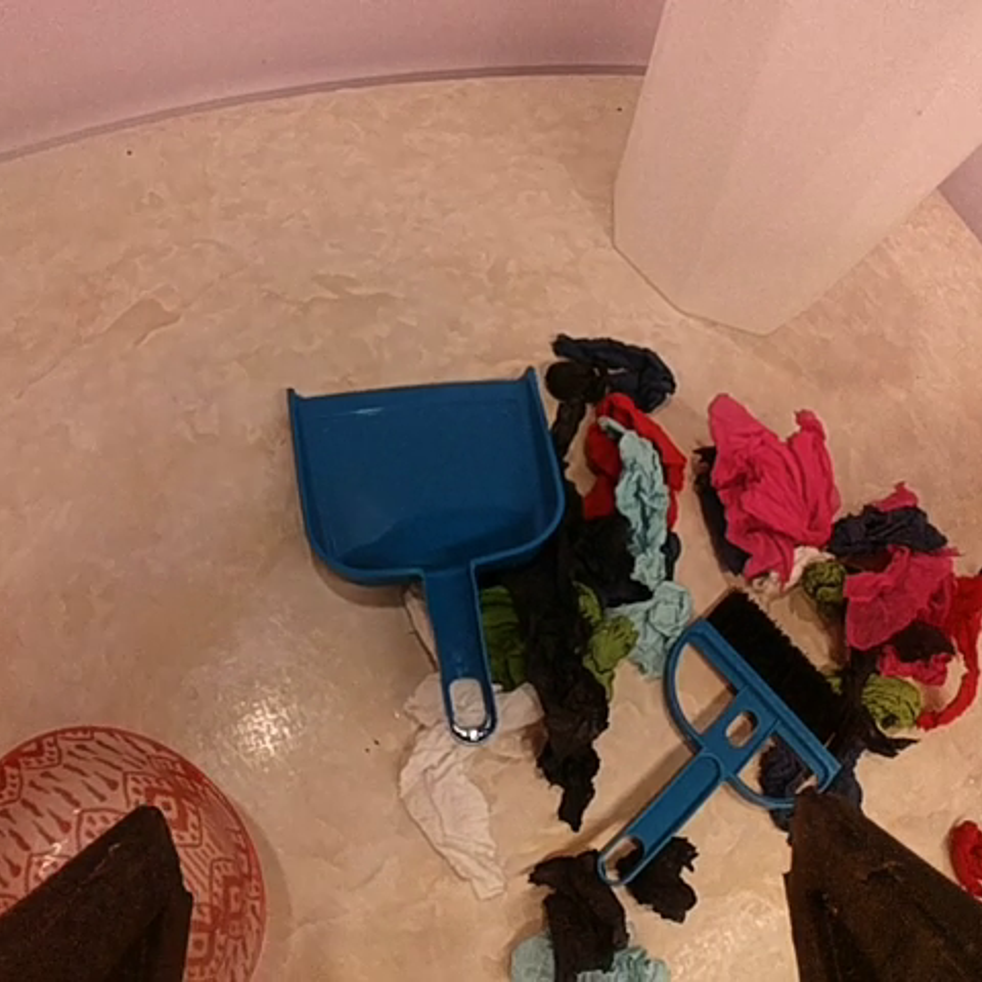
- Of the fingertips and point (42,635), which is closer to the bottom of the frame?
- the fingertips
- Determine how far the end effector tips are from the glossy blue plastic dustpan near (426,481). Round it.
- 10 inches
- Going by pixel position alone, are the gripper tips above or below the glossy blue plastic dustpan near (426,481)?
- below
